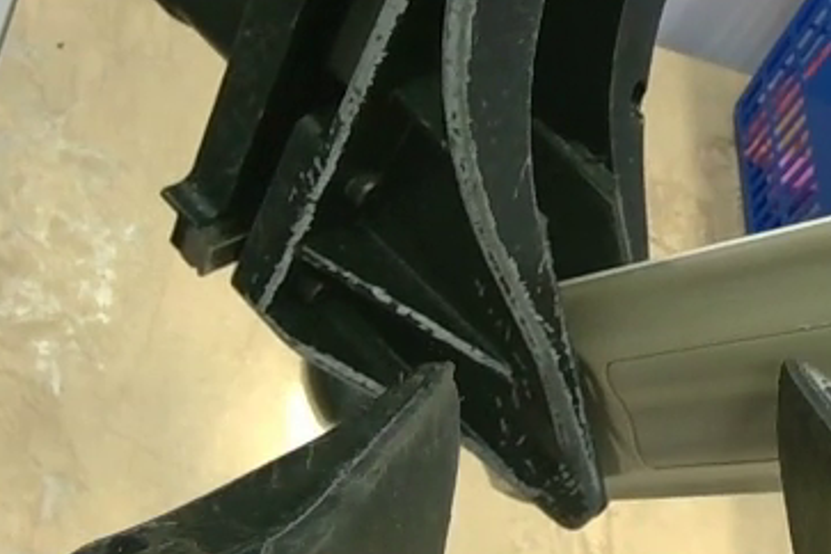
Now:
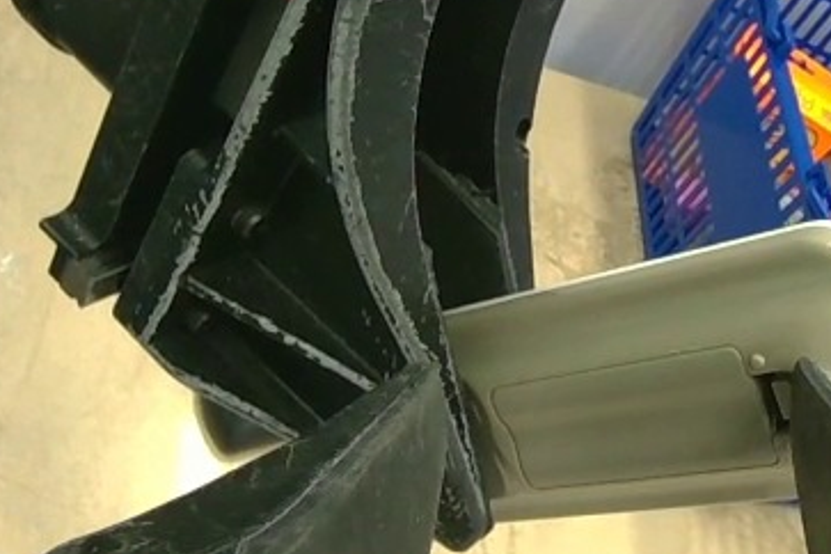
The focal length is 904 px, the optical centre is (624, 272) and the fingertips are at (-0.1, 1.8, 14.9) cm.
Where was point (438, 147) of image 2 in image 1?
[551, 112]
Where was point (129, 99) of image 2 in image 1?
[245, 65]
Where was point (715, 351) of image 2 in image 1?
out of view
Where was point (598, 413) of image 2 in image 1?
[715, 392]
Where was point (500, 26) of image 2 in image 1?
out of view
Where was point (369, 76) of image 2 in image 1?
[486, 34]
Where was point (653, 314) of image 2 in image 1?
[779, 287]
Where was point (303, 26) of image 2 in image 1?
out of view
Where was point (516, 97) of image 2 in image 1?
[631, 58]
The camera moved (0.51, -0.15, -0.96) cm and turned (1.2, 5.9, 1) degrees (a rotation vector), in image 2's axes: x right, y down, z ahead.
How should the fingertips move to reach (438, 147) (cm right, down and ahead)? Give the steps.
Match in image 1: (551, 112)
Lens distortion: small
Without the rotation = (551, 112) rotated by (-1.2, -5.9, -1) degrees = (454, 132)
Shift in x = 454 − 438 = 16 px
Pixels from centre = 454 − 624 = -170 px
Depth = (focal length × move right − pixels from centre × move ahead) ÷ shift = (904 × 0.51 − (-170) × (-0.96)) ÷ 16 = (461.04 − 163.2) ÷ 16 = 297.84 ÷ 16 = 18.6 cm
Right of the camera = (x − centre x) × depth ÷ focal length = (438 − 624) × 18.6 ÷ 904 = -3.8 cm
Down from the camera = (y − centre y) × depth ÷ focal length = (147 − 272) × 18.6 ÷ 904 = -2.6 cm
From the fingertips = (right, down, depth) − fingertips = (-3.8, -2.6, 18.6) − (-0.1, 1.8, 14.9) = (-3.7, -4.4, 3.7) cm
Between the fingers? no
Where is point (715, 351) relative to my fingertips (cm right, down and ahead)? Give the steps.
Match in image 1: out of view, so can't triangulate
Depth by eye ≈ 15.4 cm
Right of the camera = (x − centre x) × depth ÷ focal length = (715 − 624) × 15.4 ÷ 904 = 1.6 cm
Down from the camera = (y − centre y) × depth ÷ focal length = (351 − 272) × 15.4 ÷ 904 = 1.3 cm
From the fingertips = (right, down, depth) − fingertips = (1.6, 1.3, 15.4) − (-0.1, 1.8, 14.9) = (1.7, -0.5, 0.5) cm
Between the fingers? maybe
